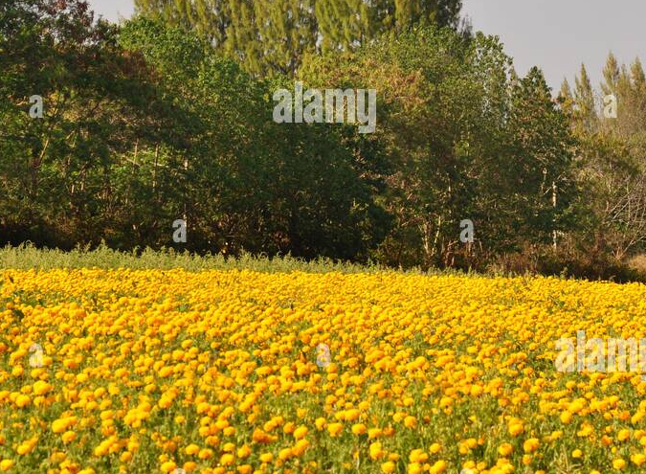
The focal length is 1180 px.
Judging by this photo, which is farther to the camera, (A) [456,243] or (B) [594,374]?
(A) [456,243]

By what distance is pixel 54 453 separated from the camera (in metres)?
6.06

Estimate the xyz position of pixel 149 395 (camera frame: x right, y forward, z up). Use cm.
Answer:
(-105, 724, -95)

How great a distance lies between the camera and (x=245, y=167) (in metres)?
28.6

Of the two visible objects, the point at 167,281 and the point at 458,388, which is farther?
the point at 167,281

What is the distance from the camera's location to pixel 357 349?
29.3ft

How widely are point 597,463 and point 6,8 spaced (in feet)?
78.2

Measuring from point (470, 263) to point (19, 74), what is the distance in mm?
12472

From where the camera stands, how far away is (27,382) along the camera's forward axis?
25.3 feet

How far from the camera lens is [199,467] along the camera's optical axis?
600cm

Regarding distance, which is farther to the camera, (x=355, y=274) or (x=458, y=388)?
(x=355, y=274)

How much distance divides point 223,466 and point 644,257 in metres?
32.7

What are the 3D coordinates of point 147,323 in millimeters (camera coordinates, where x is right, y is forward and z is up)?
(-1374, 9347, -673)

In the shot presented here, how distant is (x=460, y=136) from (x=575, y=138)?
4849 millimetres

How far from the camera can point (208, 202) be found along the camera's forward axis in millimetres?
29032

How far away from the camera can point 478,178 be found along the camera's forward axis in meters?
31.4

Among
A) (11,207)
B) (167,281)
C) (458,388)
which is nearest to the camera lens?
(458,388)

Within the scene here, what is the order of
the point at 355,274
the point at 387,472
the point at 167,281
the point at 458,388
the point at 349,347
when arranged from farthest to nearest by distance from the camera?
1. the point at 355,274
2. the point at 167,281
3. the point at 349,347
4. the point at 458,388
5. the point at 387,472

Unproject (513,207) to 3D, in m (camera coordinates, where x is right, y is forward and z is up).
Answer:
(5.05, 31.38, 0.79)

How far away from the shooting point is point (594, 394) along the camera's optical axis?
25.8 ft

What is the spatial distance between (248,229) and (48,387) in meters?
23.1

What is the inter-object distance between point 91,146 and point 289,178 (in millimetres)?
5047

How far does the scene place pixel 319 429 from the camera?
681 centimetres
